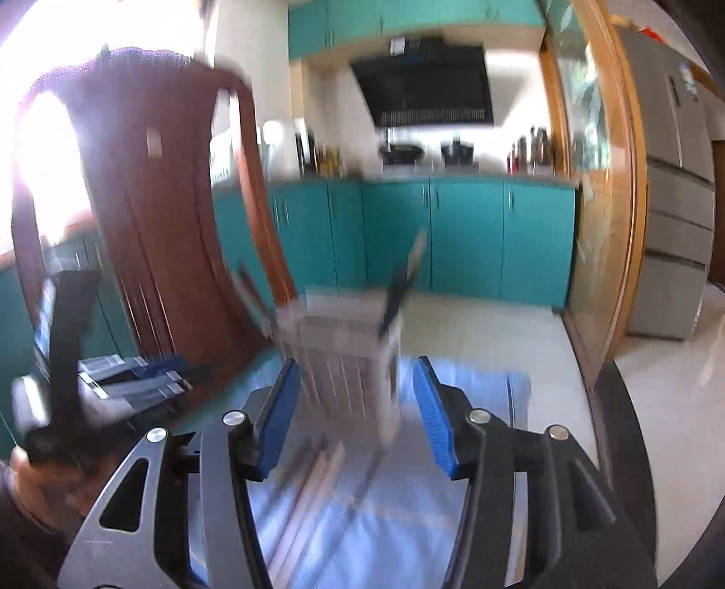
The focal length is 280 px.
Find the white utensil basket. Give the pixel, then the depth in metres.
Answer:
(343, 359), 0.288 metres

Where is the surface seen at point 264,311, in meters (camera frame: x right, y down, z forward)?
(-0.111, 0.021, 0.315)

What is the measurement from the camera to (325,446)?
0.33m

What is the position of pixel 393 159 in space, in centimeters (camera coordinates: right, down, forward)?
(23.0, -87.9, 166.0)

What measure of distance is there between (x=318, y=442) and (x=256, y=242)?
1.105ft

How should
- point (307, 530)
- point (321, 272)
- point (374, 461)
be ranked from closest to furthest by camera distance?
point (307, 530) → point (374, 461) → point (321, 272)

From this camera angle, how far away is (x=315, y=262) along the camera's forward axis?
1328 mm

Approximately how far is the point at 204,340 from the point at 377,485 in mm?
292

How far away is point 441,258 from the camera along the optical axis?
1610 mm

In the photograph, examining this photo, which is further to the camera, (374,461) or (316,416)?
(316,416)

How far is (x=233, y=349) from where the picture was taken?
38.2 centimetres

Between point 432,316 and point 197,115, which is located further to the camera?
point 432,316

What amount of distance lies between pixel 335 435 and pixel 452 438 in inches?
12.65

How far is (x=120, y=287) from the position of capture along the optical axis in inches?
9.38

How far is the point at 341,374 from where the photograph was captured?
0.30 metres

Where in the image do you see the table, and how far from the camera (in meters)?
(453, 520), 0.204 meters

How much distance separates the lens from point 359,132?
6.652 ft

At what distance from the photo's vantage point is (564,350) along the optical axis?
1.09 meters

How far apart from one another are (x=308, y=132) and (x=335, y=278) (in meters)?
0.79
